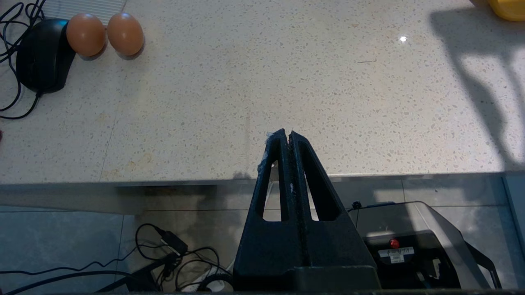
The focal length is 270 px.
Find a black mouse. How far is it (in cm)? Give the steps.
Location: (44, 51)
Opposite edges: (45, 19), (45, 92)
Size in pixels = 92 - 19 = 73 px
Real size ≈ 10.6 cm
Distance from the camera = focal length × real size / size in pixels = 270 × 10.6 / 73 = 39.2 cm
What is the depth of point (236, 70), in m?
0.364
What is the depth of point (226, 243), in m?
1.131
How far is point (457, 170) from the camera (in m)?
0.307
